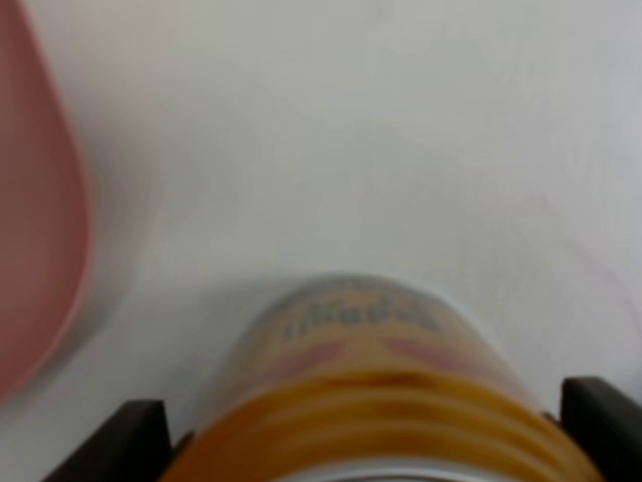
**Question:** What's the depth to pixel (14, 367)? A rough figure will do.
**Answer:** approx. 14 cm

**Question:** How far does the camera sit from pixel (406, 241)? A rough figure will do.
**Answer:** approx. 14 cm

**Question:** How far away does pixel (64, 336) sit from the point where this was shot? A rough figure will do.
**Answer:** approx. 14 cm

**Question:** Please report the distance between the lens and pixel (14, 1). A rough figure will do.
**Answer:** approx. 13 cm

